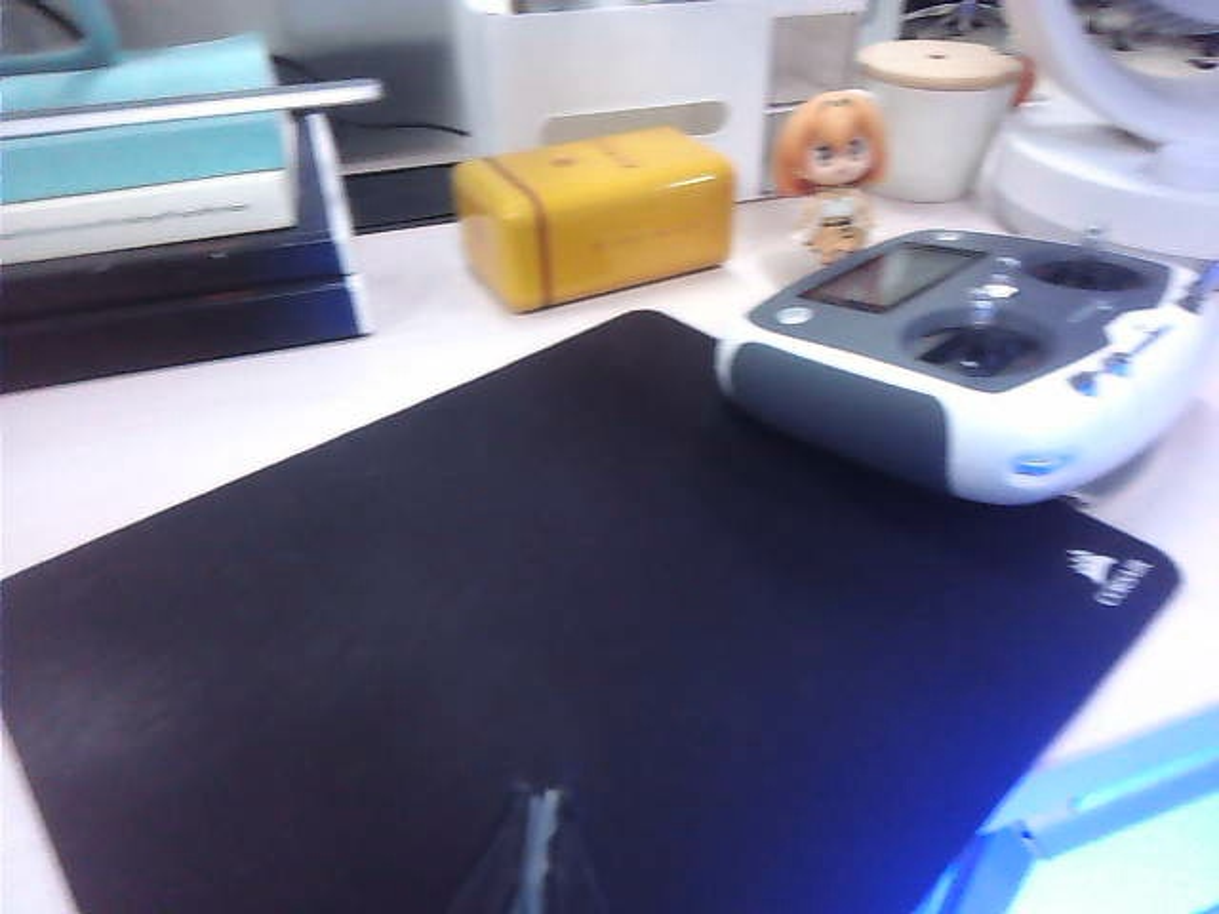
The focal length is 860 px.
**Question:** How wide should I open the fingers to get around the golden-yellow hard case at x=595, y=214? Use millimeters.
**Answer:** Approx. 90 millimeters.

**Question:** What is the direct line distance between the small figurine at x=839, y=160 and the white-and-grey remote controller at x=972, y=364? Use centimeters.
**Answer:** Approx. 17.0 centimeters.

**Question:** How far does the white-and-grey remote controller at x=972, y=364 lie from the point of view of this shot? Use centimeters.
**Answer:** Approx. 30.3 centimeters.

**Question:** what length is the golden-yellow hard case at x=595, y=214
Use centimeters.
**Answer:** Approx. 15.4 centimeters.

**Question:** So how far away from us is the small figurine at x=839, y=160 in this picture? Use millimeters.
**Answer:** Approx. 429 millimeters.

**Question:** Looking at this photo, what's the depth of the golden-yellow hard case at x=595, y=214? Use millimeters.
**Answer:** Approx. 441 millimeters.

